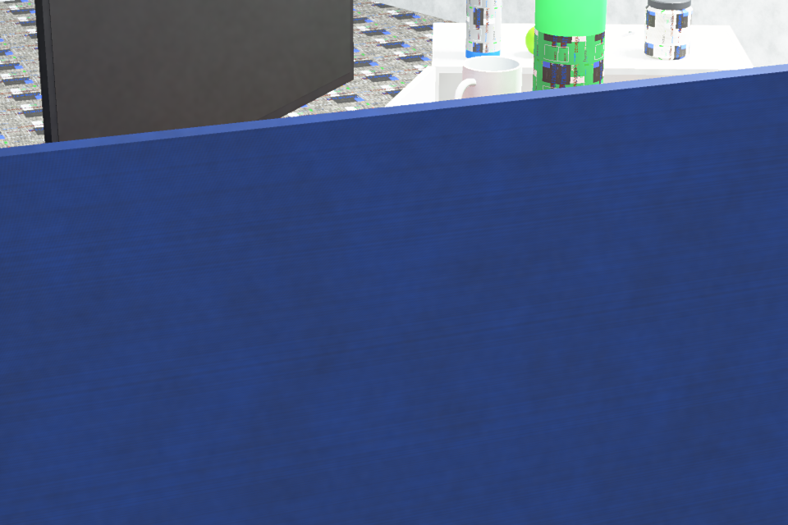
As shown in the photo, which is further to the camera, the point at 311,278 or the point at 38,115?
the point at 38,115

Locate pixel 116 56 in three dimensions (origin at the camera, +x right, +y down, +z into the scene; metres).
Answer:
(-0.250, -0.186, 1.638)

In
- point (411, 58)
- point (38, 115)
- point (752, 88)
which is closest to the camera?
point (752, 88)

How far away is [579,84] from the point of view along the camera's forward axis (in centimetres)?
223.9

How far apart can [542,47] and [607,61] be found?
3.446 ft

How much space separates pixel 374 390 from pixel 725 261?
0.331m

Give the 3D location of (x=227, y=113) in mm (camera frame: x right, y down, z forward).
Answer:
(-167, -150, 1830)

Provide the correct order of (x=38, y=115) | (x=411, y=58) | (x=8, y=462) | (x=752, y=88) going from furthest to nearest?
(x=411, y=58) → (x=38, y=115) → (x=752, y=88) → (x=8, y=462)

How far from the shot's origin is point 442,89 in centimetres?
356.4

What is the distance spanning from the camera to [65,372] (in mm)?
1393

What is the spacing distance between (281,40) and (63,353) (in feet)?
2.004

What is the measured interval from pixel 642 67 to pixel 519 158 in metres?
1.805

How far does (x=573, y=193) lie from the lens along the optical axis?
150.0 centimetres

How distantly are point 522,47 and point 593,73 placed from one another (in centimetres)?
111.7

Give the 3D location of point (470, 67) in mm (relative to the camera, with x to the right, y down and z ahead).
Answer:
(100, -254, 2375)

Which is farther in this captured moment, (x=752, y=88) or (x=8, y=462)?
(x=752, y=88)

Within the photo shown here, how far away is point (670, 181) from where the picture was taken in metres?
1.531

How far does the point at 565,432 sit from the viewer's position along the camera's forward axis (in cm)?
158.3

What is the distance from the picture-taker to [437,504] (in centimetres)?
156.0

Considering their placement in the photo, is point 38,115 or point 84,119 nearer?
point 84,119

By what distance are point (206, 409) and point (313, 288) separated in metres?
0.129

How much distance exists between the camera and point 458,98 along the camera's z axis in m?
2.308

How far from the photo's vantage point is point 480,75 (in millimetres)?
2319
